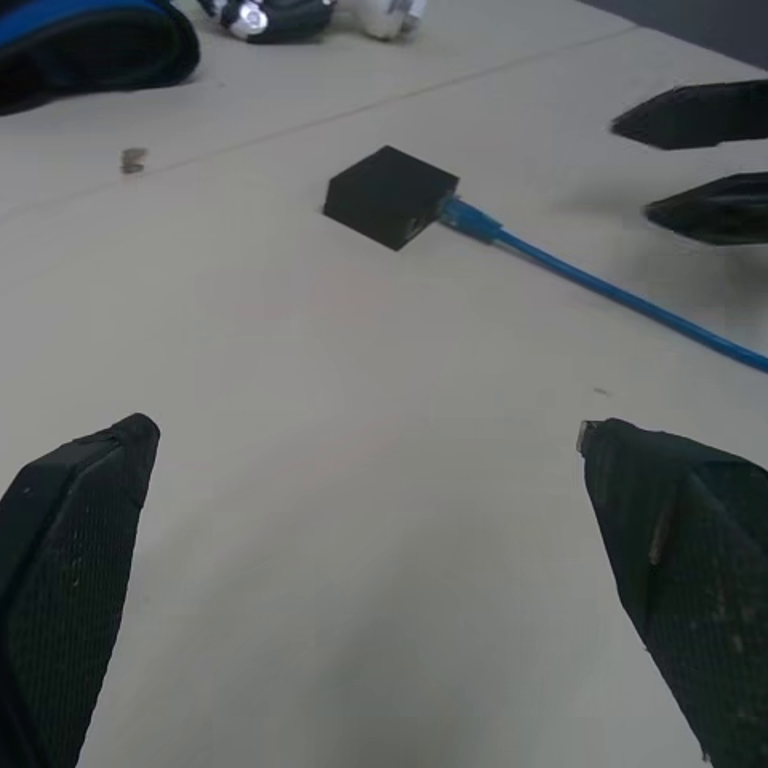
the small black box at (388, 196) aperture needed (mm): 49
the small black box at (388, 196) camera distance (mm): 287
